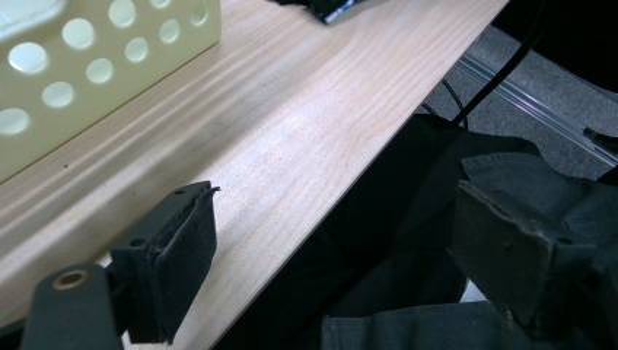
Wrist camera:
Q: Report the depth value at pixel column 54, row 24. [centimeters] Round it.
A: 9 cm
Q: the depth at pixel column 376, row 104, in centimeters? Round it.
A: 15 cm
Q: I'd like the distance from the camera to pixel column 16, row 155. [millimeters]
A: 105 mm
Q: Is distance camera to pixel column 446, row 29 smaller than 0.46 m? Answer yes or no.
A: yes
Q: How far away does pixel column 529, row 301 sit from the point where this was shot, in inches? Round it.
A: 3 in
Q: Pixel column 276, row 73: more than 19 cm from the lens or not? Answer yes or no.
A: no
